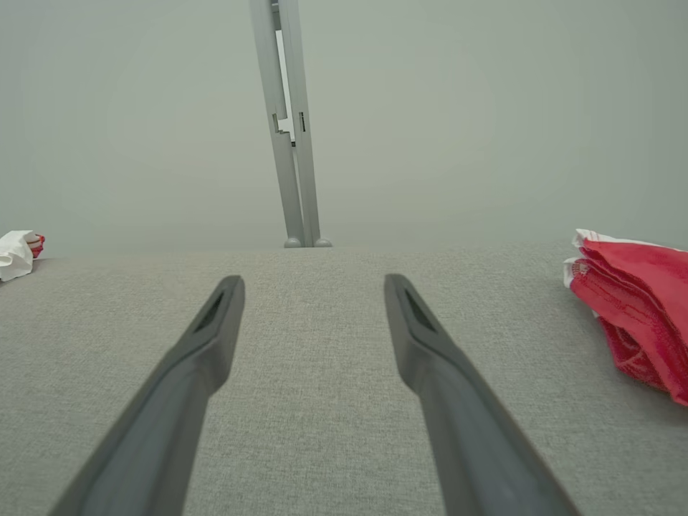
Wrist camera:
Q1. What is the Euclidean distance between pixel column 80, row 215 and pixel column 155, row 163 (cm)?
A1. It's about 26.2 centimetres.

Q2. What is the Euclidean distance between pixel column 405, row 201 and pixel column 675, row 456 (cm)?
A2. It's about 56.4 centimetres.

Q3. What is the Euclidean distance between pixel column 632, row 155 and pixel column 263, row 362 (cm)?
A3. It's about 74.1 centimetres.

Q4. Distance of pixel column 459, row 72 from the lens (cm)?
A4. Looks like 61.3 centimetres.

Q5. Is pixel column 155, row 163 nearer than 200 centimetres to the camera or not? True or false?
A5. true

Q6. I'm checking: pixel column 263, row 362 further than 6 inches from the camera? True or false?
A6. true

